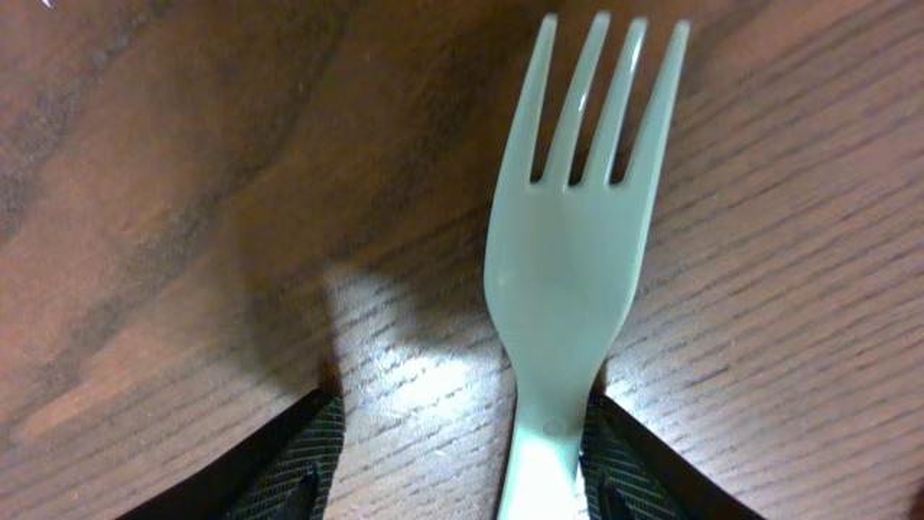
Input: teleop check: sideways distance from claw to the fork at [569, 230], in cm? Just the number. Positive means right.
Output: 1.8
